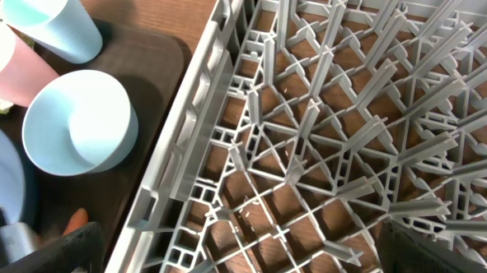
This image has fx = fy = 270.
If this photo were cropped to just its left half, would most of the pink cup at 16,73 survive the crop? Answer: yes
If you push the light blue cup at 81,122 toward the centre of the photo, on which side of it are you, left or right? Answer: left
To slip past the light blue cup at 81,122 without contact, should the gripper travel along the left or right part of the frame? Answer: right
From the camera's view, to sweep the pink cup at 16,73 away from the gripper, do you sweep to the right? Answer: no
